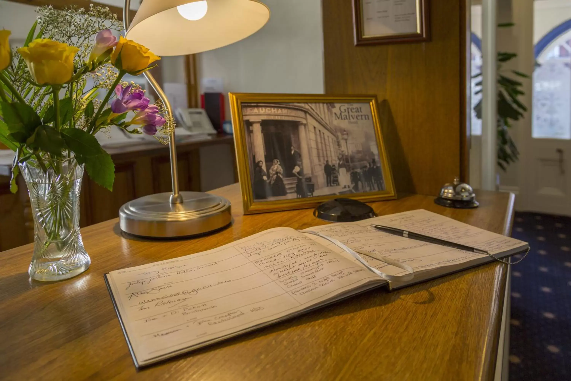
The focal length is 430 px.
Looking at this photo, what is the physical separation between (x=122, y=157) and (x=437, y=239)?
1.75 meters

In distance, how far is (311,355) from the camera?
1.43 feet

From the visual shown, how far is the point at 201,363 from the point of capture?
424 millimetres

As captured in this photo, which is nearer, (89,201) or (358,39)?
(358,39)

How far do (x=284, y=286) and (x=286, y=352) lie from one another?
4.8 inches

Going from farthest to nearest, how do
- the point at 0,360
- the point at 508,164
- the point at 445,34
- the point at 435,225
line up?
the point at 508,164 > the point at 445,34 > the point at 435,225 > the point at 0,360

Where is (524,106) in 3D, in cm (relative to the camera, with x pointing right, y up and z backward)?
(178, 62, -322)

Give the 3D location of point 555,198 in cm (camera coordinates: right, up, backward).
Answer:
(212, -6, -341)

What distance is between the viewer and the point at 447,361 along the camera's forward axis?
16.5 inches

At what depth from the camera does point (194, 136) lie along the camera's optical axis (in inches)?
107

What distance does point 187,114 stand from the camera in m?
2.86

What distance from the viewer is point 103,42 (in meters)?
0.59

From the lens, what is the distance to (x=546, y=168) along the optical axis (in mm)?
3439

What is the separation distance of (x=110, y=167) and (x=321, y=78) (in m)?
2.31

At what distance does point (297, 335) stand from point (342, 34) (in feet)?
3.01

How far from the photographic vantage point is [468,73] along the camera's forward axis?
3.56ft

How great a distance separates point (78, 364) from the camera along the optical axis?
0.43 m

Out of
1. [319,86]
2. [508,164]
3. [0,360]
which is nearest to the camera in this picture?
[0,360]

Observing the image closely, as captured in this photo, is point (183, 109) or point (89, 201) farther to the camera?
point (183, 109)

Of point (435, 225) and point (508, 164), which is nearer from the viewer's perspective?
point (435, 225)

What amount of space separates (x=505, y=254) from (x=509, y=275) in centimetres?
45

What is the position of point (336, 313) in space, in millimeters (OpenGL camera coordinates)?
(61, -147, -517)

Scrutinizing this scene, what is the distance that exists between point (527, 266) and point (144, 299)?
97.3 inches
